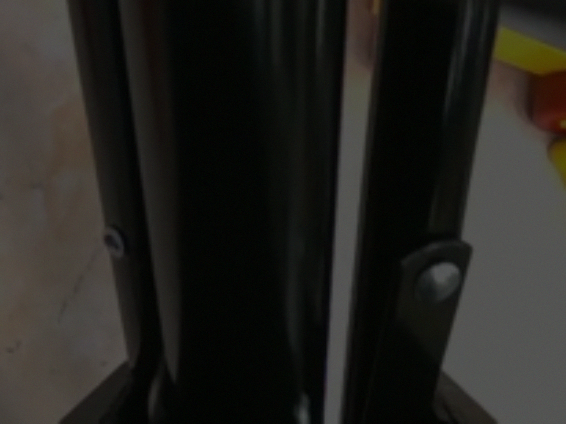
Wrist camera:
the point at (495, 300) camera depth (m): 0.271
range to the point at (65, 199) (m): 0.213
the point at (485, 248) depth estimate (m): 0.272
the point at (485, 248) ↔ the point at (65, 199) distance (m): 0.138
